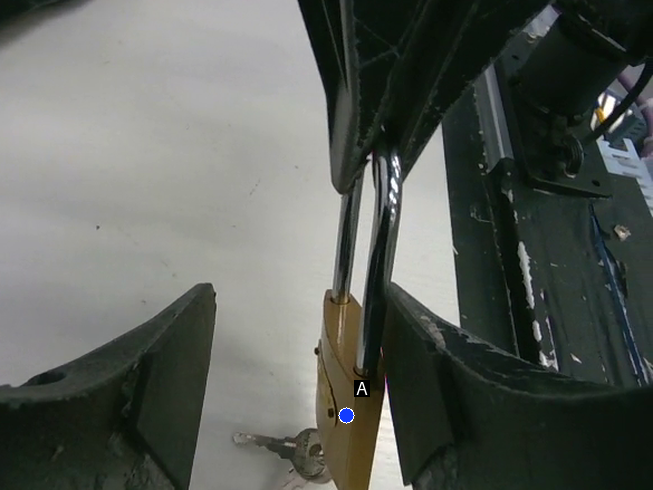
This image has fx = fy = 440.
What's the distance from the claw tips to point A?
43 mm
